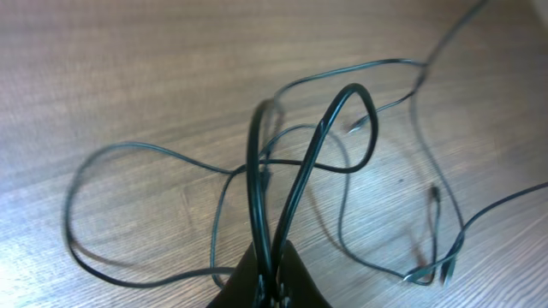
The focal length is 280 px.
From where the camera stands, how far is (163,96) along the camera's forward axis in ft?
0.939

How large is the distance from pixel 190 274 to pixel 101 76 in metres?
0.207

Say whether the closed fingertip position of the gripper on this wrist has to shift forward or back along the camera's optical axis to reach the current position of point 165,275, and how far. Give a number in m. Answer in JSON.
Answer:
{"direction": "forward", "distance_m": 0.144}

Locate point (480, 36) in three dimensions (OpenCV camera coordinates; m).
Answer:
(0.425, -0.244, 0.566)

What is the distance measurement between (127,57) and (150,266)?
0.207m

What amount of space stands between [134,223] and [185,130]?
3.94 inches

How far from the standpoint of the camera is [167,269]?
0.242m

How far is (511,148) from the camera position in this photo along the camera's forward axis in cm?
48.8

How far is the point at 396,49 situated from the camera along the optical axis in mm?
451

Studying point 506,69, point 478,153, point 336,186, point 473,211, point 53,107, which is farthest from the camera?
point 506,69

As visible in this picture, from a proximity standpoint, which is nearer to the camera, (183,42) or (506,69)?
(183,42)

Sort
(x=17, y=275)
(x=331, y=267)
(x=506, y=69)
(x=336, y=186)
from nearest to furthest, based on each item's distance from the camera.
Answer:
(x=17, y=275)
(x=331, y=267)
(x=336, y=186)
(x=506, y=69)

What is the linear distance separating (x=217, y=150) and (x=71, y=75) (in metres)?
0.153

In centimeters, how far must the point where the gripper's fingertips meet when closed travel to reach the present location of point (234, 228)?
18.6

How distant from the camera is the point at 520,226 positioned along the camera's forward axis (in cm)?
43.3

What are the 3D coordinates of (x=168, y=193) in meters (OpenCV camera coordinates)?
(-0.100, 0.037, 0.260)

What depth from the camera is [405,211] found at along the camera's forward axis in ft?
1.172

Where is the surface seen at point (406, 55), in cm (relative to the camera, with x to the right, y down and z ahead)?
(21.7, -16.4, 45.5)

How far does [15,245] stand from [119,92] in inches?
5.92

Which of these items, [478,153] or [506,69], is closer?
[478,153]

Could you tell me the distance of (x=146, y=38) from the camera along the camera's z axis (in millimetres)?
298

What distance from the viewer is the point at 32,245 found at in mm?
213

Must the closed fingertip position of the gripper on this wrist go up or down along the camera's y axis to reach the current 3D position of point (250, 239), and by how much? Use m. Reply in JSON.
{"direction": "down", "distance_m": 0.051}

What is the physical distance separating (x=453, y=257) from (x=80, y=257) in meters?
0.423

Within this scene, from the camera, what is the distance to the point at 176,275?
0.796 ft

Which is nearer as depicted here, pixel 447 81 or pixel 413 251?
pixel 413 251

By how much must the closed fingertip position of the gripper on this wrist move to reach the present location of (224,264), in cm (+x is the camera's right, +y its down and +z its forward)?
(-4.6, 7.0, 16.4)
